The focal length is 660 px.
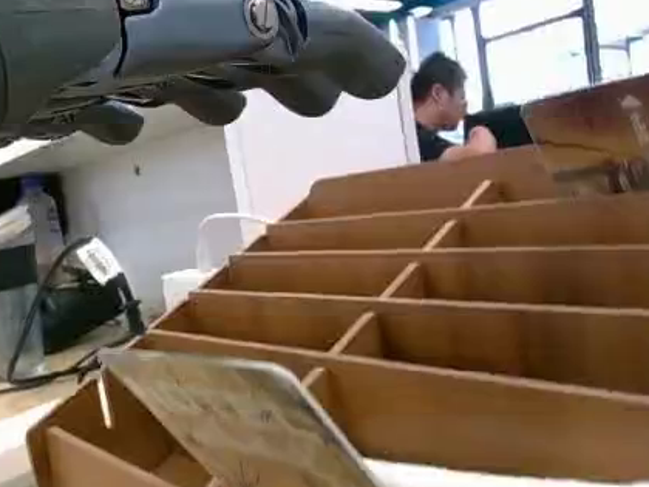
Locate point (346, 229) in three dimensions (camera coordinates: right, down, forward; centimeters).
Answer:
(0.7, -0.5, 25.2)

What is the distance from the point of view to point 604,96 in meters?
0.175

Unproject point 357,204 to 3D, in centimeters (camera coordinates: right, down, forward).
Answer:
(1.2, -1.5, 27.2)

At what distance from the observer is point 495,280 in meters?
0.190

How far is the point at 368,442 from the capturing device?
6.77 inches

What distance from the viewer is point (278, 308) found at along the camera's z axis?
0.220m

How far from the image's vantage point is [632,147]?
0.588ft

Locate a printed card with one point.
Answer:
(283, 472)

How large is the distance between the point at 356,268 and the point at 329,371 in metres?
0.053

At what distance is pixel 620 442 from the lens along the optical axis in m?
0.128

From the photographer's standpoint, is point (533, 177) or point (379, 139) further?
point (379, 139)

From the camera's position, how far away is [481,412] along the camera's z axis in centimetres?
14.7

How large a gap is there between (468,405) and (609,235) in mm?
69

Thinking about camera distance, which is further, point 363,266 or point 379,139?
point 379,139

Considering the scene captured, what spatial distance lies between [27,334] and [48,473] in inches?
17.08

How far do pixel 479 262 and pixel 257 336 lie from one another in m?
0.080

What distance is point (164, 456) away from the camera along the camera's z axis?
25.0 cm

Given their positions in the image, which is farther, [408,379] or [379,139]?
[379,139]
